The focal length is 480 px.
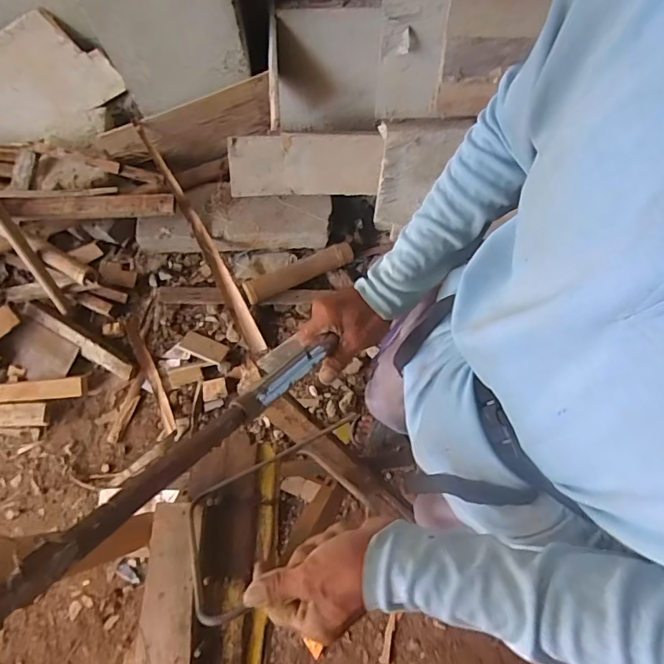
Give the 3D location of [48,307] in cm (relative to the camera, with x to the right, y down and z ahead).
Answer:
(-85.9, -7.8, 142.6)

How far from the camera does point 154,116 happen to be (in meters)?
1.312

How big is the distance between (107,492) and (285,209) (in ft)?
3.061

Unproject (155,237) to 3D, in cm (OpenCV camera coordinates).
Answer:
(-54.1, -29.2, 144.5)

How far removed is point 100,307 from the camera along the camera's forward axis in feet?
4.758

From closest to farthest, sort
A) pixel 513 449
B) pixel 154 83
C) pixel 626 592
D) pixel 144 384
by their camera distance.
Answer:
pixel 626 592
pixel 513 449
pixel 154 83
pixel 144 384

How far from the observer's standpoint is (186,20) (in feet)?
3.668

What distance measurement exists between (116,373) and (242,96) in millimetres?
886

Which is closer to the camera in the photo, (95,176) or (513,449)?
(513,449)

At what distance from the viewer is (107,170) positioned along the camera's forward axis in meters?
1.378

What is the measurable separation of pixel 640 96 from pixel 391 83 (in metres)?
1.279

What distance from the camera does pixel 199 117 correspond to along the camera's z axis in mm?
1372

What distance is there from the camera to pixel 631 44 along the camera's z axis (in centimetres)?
23.0

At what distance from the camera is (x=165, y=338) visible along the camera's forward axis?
1475 mm

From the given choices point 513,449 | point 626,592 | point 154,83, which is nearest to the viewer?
point 626,592

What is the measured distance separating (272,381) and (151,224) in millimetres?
1130

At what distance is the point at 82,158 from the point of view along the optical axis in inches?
54.02

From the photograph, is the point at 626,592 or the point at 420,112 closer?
the point at 626,592

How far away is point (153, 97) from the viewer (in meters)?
1.323

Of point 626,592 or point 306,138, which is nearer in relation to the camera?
point 626,592

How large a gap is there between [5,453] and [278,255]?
988mm

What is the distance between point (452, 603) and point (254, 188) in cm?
126.1

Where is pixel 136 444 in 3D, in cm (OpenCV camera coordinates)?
(-57.3, 32.2, 141.0)
